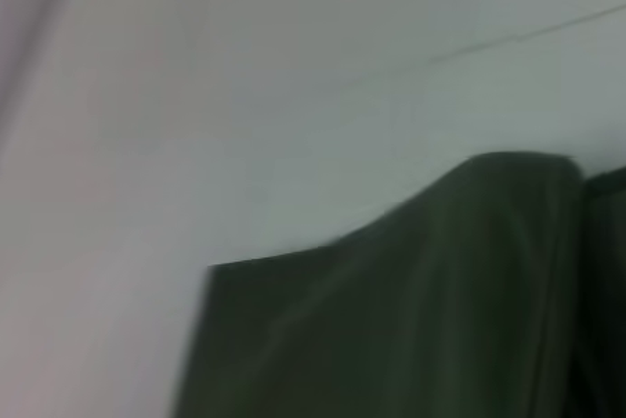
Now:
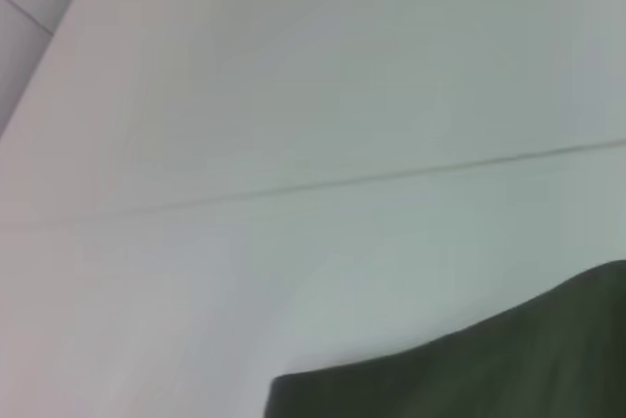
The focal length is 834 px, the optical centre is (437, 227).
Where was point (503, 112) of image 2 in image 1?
[437, 11]
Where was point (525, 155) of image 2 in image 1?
[455, 50]
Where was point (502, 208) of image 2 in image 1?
[434, 101]
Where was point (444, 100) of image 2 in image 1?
[387, 5]
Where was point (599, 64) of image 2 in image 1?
out of view
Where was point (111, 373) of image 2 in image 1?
[112, 282]
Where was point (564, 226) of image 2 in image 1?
[485, 112]
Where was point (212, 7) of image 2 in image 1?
out of view
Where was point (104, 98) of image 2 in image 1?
[99, 35]
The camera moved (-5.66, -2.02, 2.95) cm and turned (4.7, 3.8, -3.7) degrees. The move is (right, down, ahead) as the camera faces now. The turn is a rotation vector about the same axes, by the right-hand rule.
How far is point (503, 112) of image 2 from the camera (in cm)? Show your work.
Match in image 1: (437, 11)
Lens distortion: small
Corrected for the turn = (437, 11) rotated by (-4.7, -3.8, 3.7) degrees = (394, 81)
Disparity in x = 394 - 503 = -109 px
Pixels from centre = 394 - 437 = -43 px
Depth = (focal length * move right - pixels from centre * move ahead) / disparity = (834 * (-5.66) - (-43) * 2.95) / (-109) = (-4720.44 - (-126.85)) / (-109) = -4593.59 / (-109) = 42.1 cm
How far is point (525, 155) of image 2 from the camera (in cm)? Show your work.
Match in image 1: (455, 50)
Lens distortion: small
Corrected for the turn = (455, 50) rotated by (-4.7, -3.8, 3.7) degrees = (409, 120)
Disparity in x = 409 - 525 = -116 px
Pixels from centre = 409 - 437 = -28 px
Depth = (focal length * move right - pixels from centre * move ahead) / disparity = (834 * (-5.66) - (-28) * 2.95) / (-116) = (-4720.44 - (-82.6)) / (-116) = -4637.84 / (-116) = 40.0 cm
